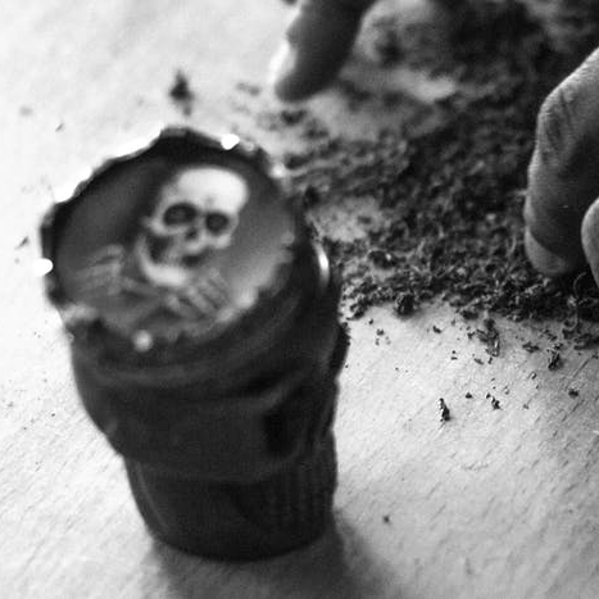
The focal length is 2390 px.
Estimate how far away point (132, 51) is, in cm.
49.8
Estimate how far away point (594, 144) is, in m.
0.397
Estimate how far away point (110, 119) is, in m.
0.476
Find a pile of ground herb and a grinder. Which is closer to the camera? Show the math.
Pile of ground herb: pixel (462, 162), depth ≈ 46.3 cm
Grinder: pixel (204, 340), depth ≈ 32.2 cm
Compare the depths: 32.2 < 46.3
Closer to the camera: grinder
